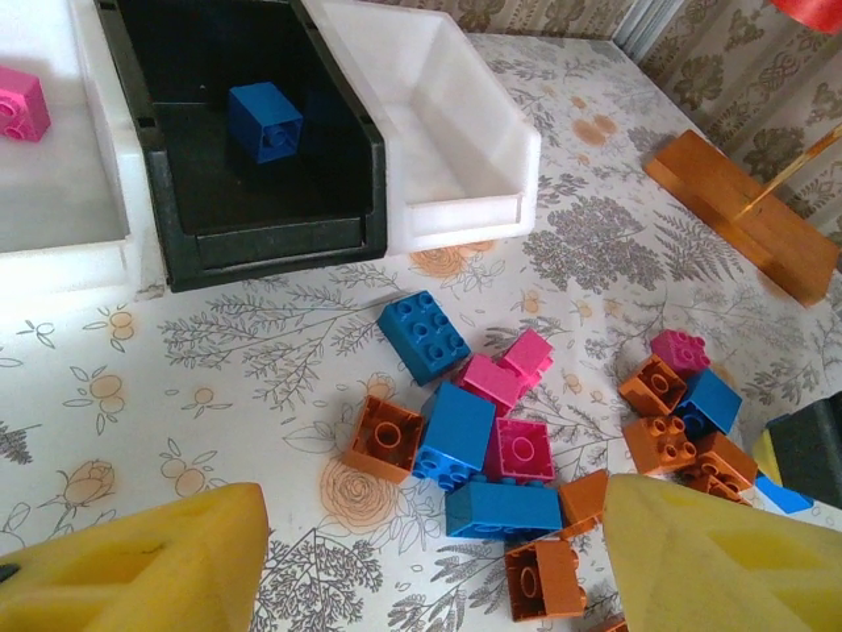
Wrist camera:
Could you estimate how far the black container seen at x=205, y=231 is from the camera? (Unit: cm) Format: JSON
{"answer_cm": 24.9}

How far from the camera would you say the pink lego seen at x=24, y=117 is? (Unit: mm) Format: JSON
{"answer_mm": 280}

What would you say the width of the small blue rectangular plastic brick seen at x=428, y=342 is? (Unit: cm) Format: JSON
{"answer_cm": 3.5}

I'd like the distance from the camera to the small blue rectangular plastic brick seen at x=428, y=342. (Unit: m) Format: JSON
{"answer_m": 0.293}

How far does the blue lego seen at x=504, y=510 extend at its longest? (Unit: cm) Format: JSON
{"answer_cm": 5.5}

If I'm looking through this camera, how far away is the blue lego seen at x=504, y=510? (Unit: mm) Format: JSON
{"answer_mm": 240}

